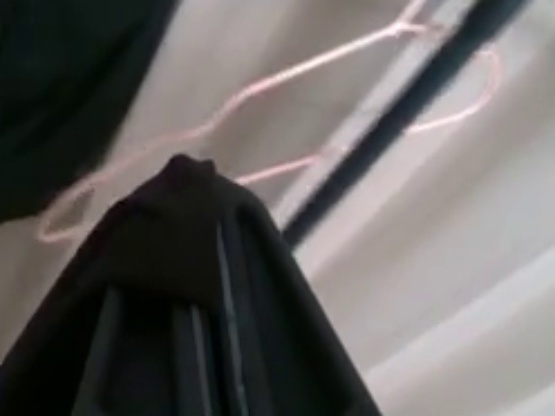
### Find the distance between the spot at pixel (220,238) and the camera. Answer in centimeters.
11.6

### Find the distance between the spot at pixel (63,1) and the camera. Answer in centimeters.
56.6

### Find the distance between the spot at pixel (459,233) and the camera. Answer in centimeters.
83.1

### Find the distance between the spot at pixel (459,70) and the camera. Answer in centimeters.
47.0

### Find the distance between the spot at pixel (160,121) and the camera. Answer in centimeters.
80.7

